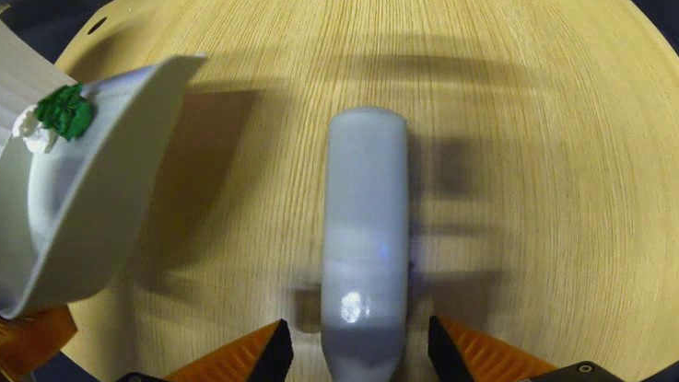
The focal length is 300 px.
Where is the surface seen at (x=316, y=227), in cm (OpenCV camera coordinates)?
(-1.2, 2.1, 15.0)

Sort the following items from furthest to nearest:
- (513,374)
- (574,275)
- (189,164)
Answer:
(189,164) → (574,275) → (513,374)

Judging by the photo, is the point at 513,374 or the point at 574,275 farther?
the point at 574,275

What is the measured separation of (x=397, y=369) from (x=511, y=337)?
0.211 ft

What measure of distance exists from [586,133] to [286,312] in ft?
0.722

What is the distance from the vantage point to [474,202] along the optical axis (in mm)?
140

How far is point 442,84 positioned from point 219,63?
0.160 meters

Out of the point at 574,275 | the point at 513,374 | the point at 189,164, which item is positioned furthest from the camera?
the point at 189,164

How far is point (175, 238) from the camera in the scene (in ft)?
0.525

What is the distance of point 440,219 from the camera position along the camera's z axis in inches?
5.55

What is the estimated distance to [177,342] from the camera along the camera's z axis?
0.143 metres

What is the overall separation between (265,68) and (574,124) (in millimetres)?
211

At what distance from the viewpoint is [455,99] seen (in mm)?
157

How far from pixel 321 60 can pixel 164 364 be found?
10.17 inches

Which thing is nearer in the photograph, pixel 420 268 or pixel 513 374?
pixel 513 374

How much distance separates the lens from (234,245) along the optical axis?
15.3 cm

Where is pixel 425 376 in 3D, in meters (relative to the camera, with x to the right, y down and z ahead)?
(0.044, 0.109, 0.121)

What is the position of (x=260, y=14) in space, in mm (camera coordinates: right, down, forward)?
(-69, -171, 203)

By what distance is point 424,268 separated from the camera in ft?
0.446

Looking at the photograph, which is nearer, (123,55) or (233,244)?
(233,244)

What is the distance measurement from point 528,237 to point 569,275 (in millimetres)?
40

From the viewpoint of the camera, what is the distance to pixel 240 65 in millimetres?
187

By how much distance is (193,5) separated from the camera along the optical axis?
228 millimetres
